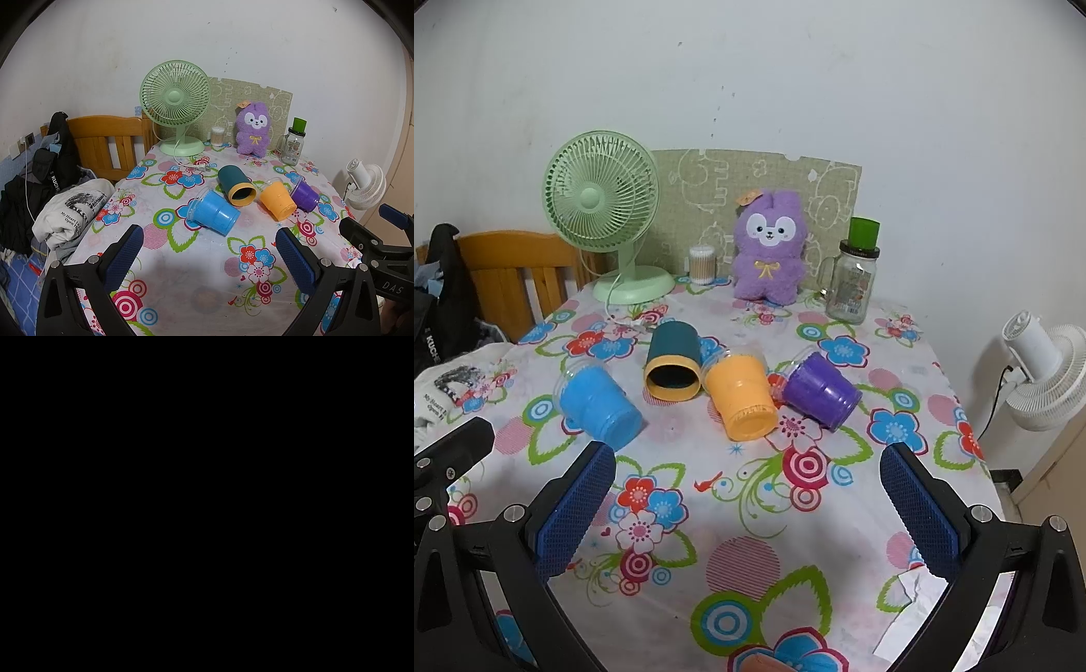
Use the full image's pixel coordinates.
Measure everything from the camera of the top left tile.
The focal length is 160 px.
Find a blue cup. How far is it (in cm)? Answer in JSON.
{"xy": [213, 211], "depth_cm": 27.5}
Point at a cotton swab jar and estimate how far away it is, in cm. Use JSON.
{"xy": [218, 135], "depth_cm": 64.2}
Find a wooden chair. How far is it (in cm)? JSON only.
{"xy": [103, 142], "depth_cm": 68.7}
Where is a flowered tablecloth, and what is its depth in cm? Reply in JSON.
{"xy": [196, 261], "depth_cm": 24.5}
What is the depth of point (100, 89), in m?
0.560
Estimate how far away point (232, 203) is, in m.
0.364
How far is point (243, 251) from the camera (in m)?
0.266
